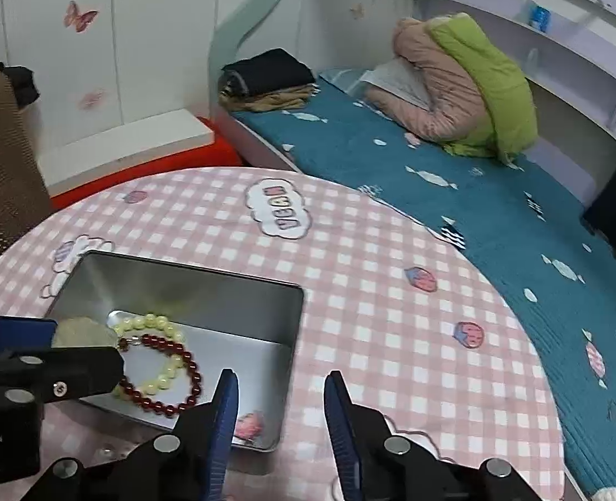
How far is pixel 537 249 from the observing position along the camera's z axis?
2.796ft

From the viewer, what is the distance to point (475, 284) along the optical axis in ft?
0.996

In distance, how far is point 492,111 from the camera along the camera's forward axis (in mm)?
1052

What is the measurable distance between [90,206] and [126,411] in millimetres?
241

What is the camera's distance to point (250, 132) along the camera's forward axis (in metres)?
1.127

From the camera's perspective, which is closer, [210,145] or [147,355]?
[147,355]

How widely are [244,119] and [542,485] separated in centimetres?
124.9

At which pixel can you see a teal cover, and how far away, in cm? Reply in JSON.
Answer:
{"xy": [475, 200], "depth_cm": 97.1}

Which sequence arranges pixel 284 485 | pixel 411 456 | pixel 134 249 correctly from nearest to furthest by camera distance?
pixel 411 456 → pixel 284 485 → pixel 134 249

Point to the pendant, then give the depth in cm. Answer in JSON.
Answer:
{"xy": [80, 333], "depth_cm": 11.7}

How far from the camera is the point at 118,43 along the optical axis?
3.068 feet

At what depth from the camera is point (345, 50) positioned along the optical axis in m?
1.512

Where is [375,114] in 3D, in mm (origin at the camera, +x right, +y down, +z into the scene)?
(285, -567, 1329)

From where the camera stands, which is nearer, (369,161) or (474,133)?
(369,161)

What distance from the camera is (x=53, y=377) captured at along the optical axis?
0.242ft

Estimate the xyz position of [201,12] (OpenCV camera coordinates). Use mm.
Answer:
(-374, -929, 1036)

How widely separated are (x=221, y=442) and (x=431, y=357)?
0.664 ft

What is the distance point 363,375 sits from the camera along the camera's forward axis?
0.735 ft

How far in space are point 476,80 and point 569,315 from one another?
84.6 centimetres

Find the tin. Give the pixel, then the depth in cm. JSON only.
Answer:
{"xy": [247, 294], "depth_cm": 19.5}
